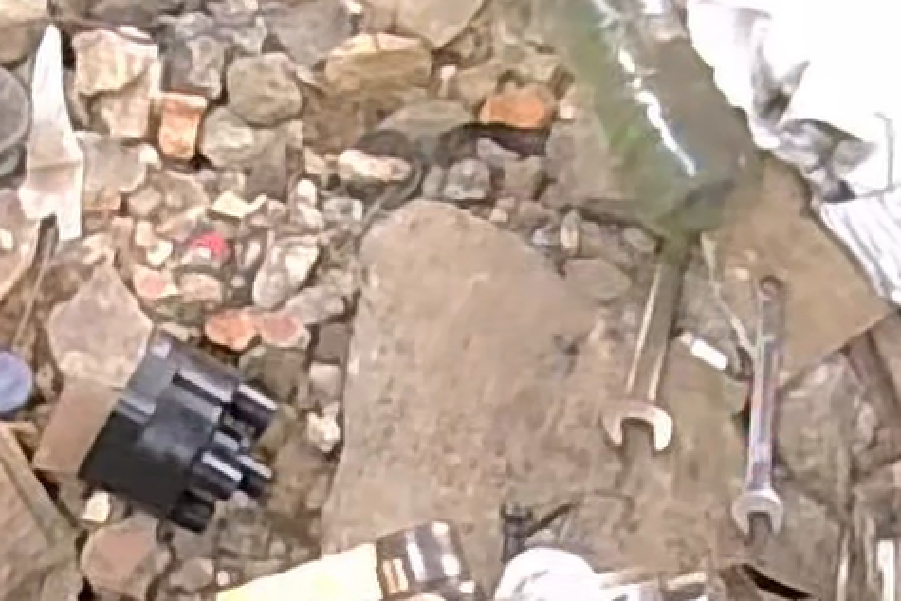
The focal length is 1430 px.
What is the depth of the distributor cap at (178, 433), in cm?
62.3
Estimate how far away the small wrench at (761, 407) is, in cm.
65.0
